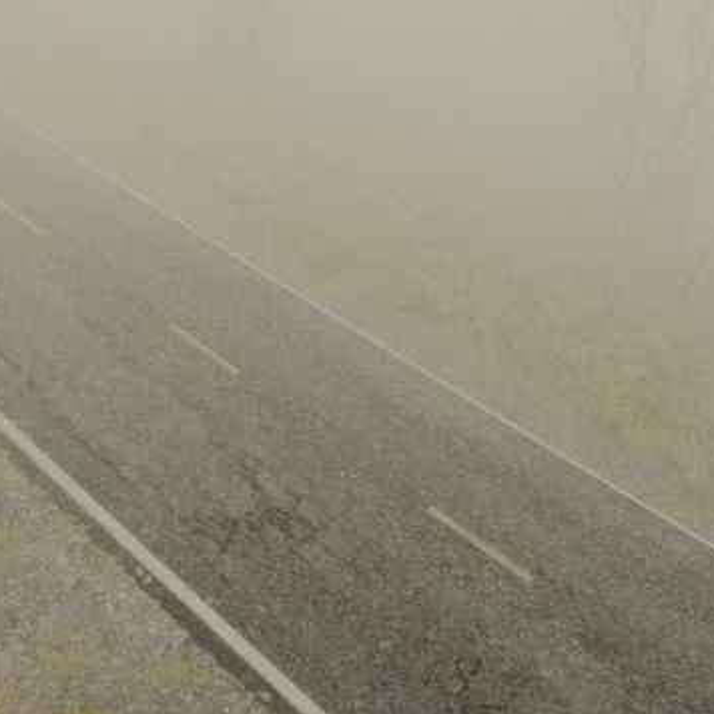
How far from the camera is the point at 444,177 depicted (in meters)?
26.6

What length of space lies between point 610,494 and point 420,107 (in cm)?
3225

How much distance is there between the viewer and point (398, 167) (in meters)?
26.5

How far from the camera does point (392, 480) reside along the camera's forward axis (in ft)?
35.0

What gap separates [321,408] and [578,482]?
496 cm

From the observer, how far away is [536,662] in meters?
8.77

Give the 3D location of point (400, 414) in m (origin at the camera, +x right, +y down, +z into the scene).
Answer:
(0.80, 1.00, 12.25)

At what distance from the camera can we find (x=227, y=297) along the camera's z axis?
13793 millimetres

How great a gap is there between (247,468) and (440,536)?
10.1 ft

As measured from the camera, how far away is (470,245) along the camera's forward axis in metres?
21.0

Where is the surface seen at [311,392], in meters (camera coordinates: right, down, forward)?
(-0.83, 0.58, 11.94)

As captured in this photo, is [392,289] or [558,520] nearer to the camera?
[558,520]

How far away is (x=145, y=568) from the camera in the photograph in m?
8.25

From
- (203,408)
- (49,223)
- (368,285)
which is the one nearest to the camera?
(203,408)

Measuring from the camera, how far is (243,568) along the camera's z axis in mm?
8610

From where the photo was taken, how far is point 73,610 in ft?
25.3

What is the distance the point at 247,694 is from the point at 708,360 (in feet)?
57.7

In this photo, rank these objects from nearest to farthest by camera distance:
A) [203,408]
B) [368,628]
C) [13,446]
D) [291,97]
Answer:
[368,628] < [13,446] < [203,408] < [291,97]

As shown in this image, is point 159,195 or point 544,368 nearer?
point 544,368

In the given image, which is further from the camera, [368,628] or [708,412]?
[708,412]

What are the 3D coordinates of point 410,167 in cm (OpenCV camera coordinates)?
(236, -849, 2769)
